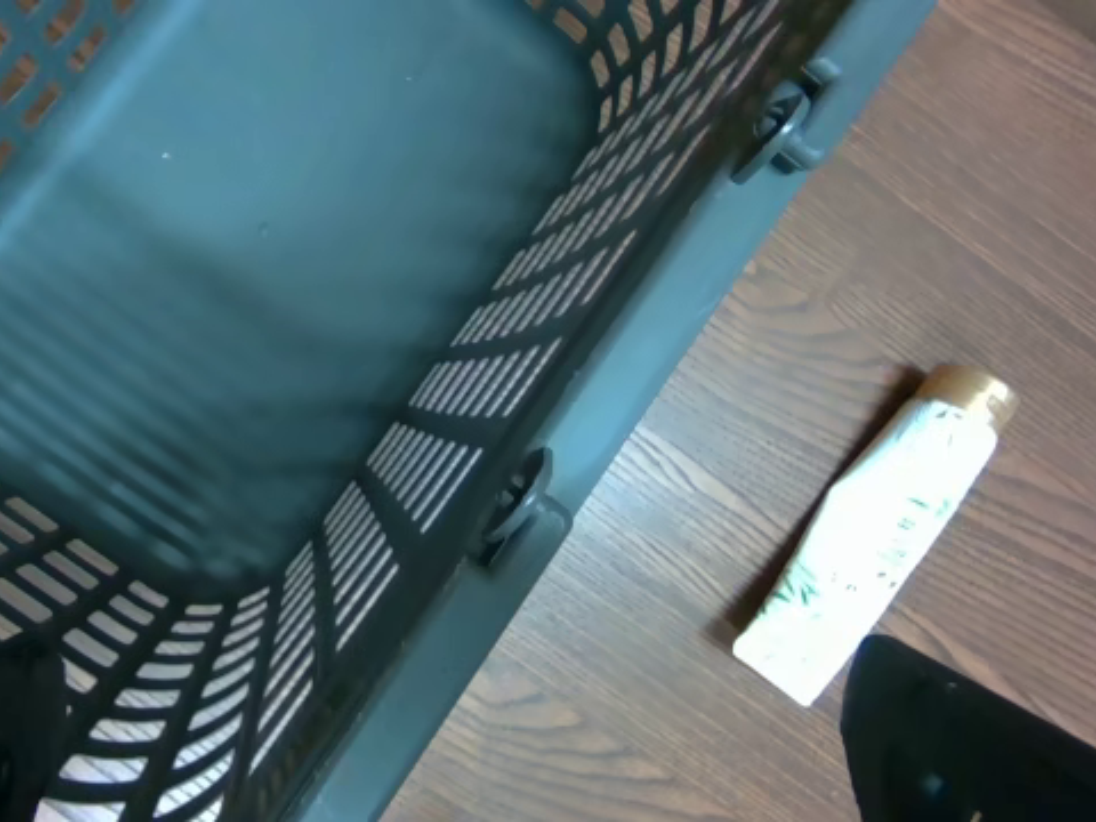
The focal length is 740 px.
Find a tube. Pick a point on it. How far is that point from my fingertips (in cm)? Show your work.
Where the fingertips would meet: pixel (437, 675), depth ≈ 9.5 cm
Tube: pixel (875, 537), depth ≈ 42.6 cm
Ahead = object depth - fingertip depth = 42.6 - 9.5 = 33.1 cm
Right of the fingertips ≈ 25.0 cm
Down from the fingertips ≈ 3.8 cm
Distance = √(ahead² + right² + down²) = √(33.1² + 25.0² + 3.8²) = 41.7 cm
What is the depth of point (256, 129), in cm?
41.6
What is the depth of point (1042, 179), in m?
0.478
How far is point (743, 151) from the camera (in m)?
0.182
